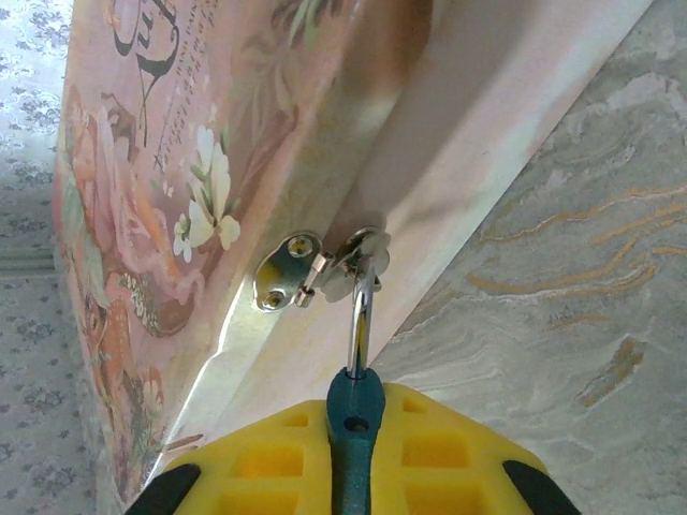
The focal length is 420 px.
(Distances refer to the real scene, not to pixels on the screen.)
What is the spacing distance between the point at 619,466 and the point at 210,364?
4.33 inches

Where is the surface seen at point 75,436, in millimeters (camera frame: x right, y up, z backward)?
(-401, -266, -616)

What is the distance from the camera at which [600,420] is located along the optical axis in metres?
0.114

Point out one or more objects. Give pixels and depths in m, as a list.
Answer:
- padlock [288, 273]: 0.086 m

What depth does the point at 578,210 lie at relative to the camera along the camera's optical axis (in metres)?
0.116

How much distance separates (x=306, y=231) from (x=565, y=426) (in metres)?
0.098

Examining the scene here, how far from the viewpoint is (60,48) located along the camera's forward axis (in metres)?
0.438

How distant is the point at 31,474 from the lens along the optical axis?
56.6 centimetres

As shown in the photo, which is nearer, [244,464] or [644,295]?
[244,464]

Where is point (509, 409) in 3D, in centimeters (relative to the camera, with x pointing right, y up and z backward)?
(5.2, -4.9, -13.3)

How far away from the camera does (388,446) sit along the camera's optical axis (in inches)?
2.68

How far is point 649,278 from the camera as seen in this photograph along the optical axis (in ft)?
0.342

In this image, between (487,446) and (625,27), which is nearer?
(487,446)

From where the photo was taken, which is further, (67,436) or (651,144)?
(67,436)

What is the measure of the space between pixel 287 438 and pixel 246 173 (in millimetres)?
49

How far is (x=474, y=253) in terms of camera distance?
0.139 m

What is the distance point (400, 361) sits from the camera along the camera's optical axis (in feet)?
0.539

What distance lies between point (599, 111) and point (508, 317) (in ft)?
0.210
